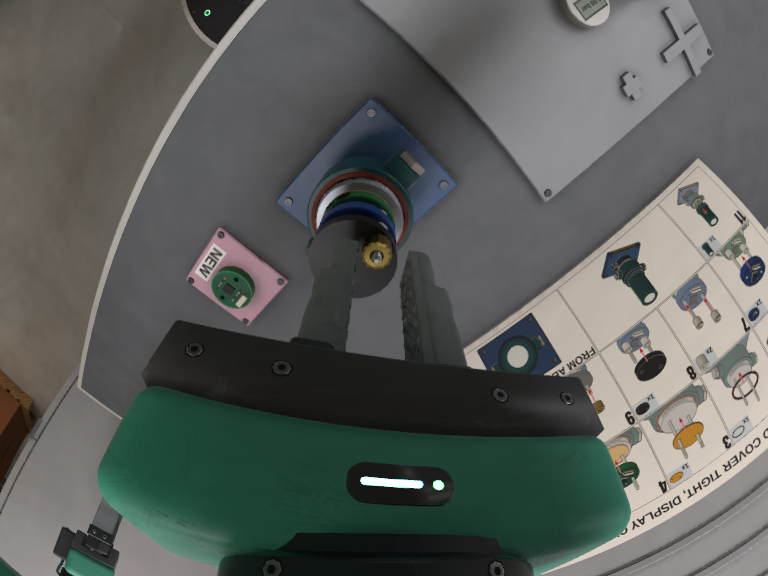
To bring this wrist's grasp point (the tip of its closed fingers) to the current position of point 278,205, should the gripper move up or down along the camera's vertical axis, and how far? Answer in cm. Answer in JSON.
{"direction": "up", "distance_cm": 6.8}

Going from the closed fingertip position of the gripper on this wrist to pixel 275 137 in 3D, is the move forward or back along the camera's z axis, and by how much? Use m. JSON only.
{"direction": "forward", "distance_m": 0.117}

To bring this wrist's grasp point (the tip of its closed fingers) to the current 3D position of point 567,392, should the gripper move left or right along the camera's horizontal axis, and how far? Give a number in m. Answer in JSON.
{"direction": "right", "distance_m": 0.051}

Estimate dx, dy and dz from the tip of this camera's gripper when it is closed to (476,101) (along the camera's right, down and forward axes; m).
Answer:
(0.081, -0.147, 0.092)

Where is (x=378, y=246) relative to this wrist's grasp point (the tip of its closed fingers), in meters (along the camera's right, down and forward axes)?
(-0.001, -0.009, 0.007)

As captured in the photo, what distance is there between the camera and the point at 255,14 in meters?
0.216

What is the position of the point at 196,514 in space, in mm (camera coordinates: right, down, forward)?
(-29, 35, 40)

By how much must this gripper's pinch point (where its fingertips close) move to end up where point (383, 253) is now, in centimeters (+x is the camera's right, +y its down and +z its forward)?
(0.2, -0.6, 1.0)

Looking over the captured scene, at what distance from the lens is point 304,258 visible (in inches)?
13.79

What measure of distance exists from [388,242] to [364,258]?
1.5 centimetres

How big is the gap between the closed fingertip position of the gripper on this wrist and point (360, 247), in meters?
0.026

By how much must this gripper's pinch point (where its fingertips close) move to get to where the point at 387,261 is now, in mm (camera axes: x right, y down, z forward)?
(4, -2, 12)

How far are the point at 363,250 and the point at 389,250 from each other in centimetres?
1.3

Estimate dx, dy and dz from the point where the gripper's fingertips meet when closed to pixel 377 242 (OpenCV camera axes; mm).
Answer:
(-1, -11, 7)

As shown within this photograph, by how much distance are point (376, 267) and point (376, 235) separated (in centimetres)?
1.7

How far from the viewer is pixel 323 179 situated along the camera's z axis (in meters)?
0.229

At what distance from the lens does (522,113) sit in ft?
0.853

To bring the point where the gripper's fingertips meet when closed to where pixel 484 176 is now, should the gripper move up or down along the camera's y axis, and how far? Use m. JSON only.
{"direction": "up", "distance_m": 0.093}

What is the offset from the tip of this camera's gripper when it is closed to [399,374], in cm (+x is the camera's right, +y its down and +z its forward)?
(0.5, 3.1, -8.8)

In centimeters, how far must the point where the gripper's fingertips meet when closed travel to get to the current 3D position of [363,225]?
2.7
